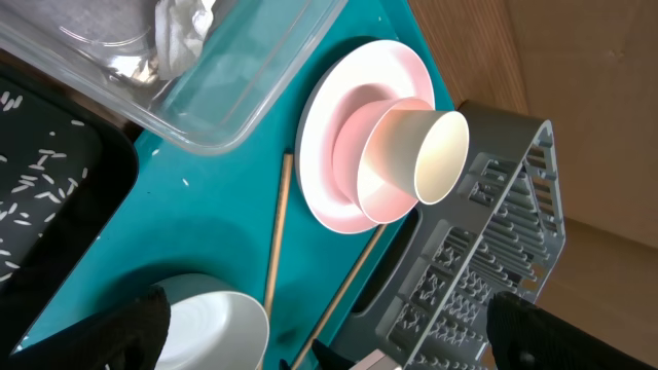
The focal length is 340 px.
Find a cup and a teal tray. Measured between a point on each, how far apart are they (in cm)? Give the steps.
Cup: at (416, 152), depth ≈ 24.5 cm
Teal tray: at (195, 227), depth ≈ 24.9 cm
Difference across the image ≈ 17.3 cm
Depth difference = 24.9 - 24.5 = 0.4 cm
Distance = √(difference across the image² + depth difference²) = √(17.3² + 0.4²) = 17.3 cm
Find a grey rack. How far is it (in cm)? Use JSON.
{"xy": [450, 260], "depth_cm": 38.0}
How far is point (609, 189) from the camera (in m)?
0.68
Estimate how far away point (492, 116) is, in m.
0.42
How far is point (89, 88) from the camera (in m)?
0.10
